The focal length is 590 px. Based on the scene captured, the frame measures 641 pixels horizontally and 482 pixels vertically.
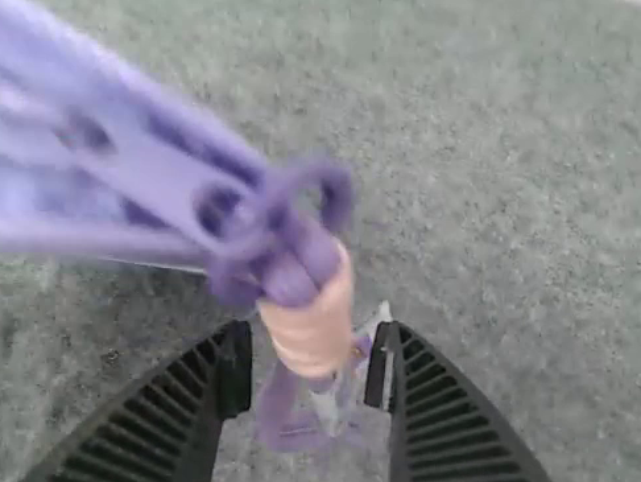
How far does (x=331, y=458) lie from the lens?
9.56 inches

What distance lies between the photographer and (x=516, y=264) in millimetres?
293

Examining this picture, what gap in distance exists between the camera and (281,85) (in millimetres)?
310

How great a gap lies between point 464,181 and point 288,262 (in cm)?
21.9

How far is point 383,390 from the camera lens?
0.378 ft

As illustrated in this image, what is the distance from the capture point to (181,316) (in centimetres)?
25.5

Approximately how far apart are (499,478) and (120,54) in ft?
0.924

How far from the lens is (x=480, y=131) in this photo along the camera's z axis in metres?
0.320

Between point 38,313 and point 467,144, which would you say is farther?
point 467,144

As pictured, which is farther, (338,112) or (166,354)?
(338,112)

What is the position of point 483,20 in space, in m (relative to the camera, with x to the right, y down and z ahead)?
(0.095, -0.129, 0.352)

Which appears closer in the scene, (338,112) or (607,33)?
(338,112)

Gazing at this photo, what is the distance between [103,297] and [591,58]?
0.301 meters

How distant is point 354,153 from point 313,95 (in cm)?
3.9

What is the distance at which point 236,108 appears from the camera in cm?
29.9

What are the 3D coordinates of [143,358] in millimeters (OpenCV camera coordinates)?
(-73, 49, 245)

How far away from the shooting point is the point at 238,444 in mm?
239
